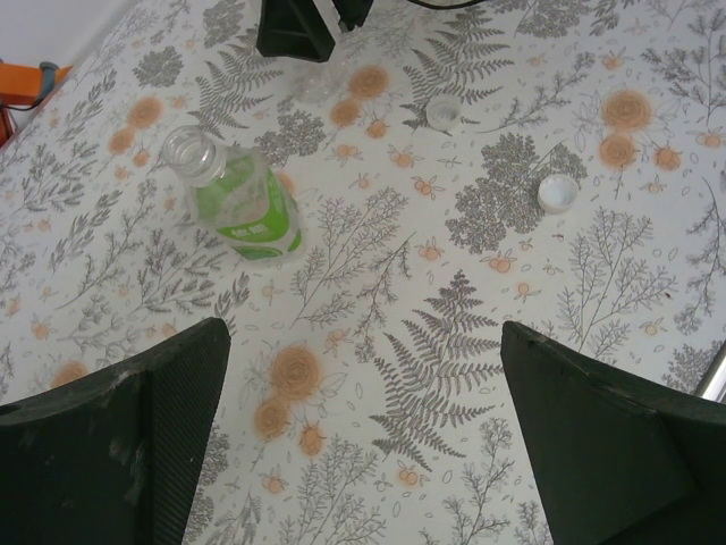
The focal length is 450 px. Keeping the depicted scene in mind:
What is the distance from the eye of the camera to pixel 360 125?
17.05 inches

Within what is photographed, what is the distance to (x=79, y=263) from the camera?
45.0cm

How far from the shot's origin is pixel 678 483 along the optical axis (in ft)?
0.22

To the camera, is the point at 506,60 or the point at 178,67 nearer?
the point at 506,60

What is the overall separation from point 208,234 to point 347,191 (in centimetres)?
14.2

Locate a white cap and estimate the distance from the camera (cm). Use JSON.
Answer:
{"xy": [557, 193], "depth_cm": 37.0}

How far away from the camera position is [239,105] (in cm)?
46.9

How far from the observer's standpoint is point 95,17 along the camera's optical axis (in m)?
0.56

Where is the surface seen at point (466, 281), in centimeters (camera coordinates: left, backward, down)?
(-9.0, -37.1, 0.6)

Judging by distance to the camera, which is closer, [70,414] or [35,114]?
[70,414]

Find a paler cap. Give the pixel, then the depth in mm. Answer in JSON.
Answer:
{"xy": [442, 110], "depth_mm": 419}

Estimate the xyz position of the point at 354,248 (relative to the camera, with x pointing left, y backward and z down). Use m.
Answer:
(0.004, -0.398, -0.023)

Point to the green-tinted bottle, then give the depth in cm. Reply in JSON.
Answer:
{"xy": [238, 199], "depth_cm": 30.1}

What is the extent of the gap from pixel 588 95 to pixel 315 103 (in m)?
0.26

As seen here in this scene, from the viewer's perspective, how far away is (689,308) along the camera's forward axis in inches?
13.13

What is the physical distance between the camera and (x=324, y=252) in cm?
40.2

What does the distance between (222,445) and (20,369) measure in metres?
0.23

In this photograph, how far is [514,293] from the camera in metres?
0.36

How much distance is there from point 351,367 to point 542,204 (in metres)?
0.21

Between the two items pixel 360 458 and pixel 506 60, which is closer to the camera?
pixel 360 458
